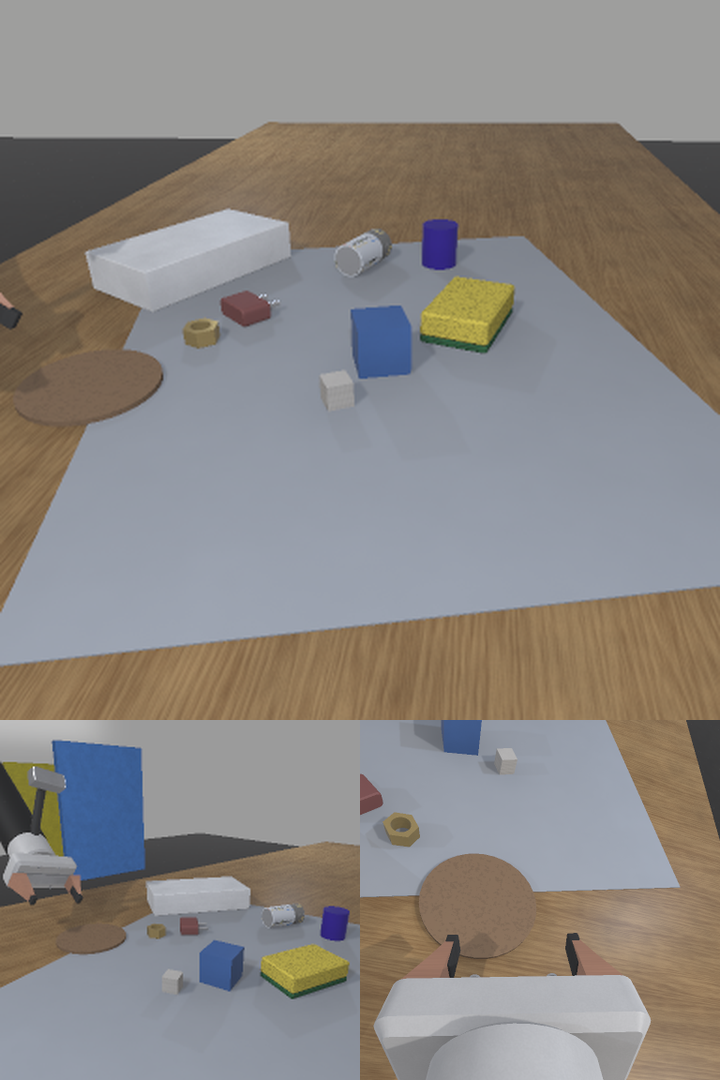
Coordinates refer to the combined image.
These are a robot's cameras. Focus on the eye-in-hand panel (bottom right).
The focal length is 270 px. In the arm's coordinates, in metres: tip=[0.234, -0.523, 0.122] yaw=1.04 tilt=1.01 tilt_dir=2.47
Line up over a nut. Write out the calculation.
Nut: at (401, 823)
Where the gripper would land, going straight down: (499, 963)
Gap right in the picture ≈ -0.093 m
Gap up in the picture ≈ 0.124 m
Picture right, in the arm's axes = (cos(yaw), sin(yaw)) = (cos(1.04), sin(1.04)) = (0.506, 0.862)
Picture up, in the arm's axes = (-sin(yaw), cos(yaw)) = (-0.862, 0.506)
Move = gap right * picture right + gap up * picture up = -0.093 * (0.506, 0.862) + 0.124 * (-0.862, 0.506) = (-0.154, -0.017) m
New position = tip + move = (0.234, -0.523) + (-0.154, -0.017) = (0.080, -0.540) m
Distance to move = sqrt((-0.154)^2 + (-0.017)^2) = 0.155 m
Lined up before moving (within 0.02 m)? 0.155 >= 0.02, so no
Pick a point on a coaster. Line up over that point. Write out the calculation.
Coaster: at (478, 905)
Where the gripper would land, going straight down: (499, 963)
Gap right in the picture ≈ -0.019 m
Gap up in the picture ≈ 0.049 m
Picture right, in the arm's axes = (cos(yaw), sin(yaw)) = (cos(1.04), sin(1.04)) = (0.506, 0.862)
Picture up, in the arm's axes = (-sin(yaw), cos(yaw)) = (-0.862, 0.506)
Move = gap right * picture right + gap up * picture up = -0.019 * (0.506, 0.862) + 0.049 * (-0.862, 0.506) = (-0.052, 0.008) m
New position = tip + move = (0.234, -0.523) + (-0.052, 0.008) = (0.182, -0.515) m
Distance to move = sqrt((-0.052)^2 + 0.008^2) = 0.053 m
Lined up before moving (within 0.02 m)? 0.053 >= 0.02, so no
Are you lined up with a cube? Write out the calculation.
Cube: at (505, 761)
Where the gripper would land, going straight down: (499, 963)
Gap right in the picture ≈ 0.002 m
Gap up in the picture ≈ 0.224 m
Picture right, in the arm's axes = (cos(yaw), sin(yaw)) = (cos(1.04), sin(1.04)) = (0.506, 0.862)
Picture up, in the arm's axes = (-sin(yaw), cos(yaw)) = (-0.862, 0.506)
Move = gap right * picture right + gap up * picture up = 0.002 * (0.506, 0.862) + 0.224 * (-0.862, 0.506) = (-0.192, 0.115) m
New position = tip + move = (0.234, -0.523) + (-0.192, 0.115) = (0.042, -0.408) m
Distance to move = sqrt((-0.192)^2 + 0.115^2) = 0.224 m
Lined up (within 0.02 m)? 0.224 >= 0.02, so no
